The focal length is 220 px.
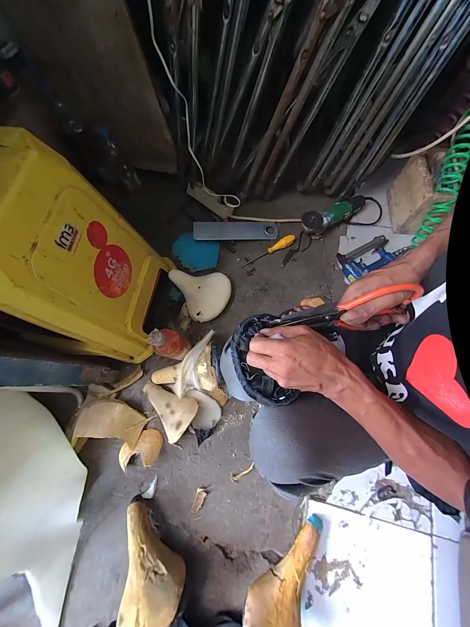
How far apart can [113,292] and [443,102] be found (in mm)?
1264

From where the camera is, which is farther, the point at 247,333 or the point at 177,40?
the point at 177,40

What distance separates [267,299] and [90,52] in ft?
2.619

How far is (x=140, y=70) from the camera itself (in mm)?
572

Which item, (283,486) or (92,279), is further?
(92,279)

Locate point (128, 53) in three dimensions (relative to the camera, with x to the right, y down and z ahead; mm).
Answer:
(-260, -631, 540)

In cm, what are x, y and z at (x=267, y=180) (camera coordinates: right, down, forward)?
(11.8, -47.9, 80.1)

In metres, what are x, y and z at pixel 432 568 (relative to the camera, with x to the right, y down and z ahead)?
(0.463, 0.598, 0.522)

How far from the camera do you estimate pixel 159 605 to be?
0.457 metres

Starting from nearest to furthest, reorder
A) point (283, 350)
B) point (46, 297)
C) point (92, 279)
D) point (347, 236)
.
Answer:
point (283, 350) → point (46, 297) → point (92, 279) → point (347, 236)

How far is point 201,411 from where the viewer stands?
2.090 ft

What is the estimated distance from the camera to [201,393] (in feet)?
2.148

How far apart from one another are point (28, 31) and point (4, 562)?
3.949 ft

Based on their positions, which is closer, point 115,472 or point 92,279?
point 92,279

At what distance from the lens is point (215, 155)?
31.03 inches

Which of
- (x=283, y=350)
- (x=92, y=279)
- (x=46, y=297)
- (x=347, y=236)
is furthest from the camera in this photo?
(x=347, y=236)

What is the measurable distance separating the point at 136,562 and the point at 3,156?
0.819 metres

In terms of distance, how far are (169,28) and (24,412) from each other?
3.097 ft

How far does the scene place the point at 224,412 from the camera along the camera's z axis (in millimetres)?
657

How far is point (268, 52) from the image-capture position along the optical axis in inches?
21.01

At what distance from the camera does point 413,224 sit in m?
0.756

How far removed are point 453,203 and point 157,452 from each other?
1.104m

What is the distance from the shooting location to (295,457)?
0.282m
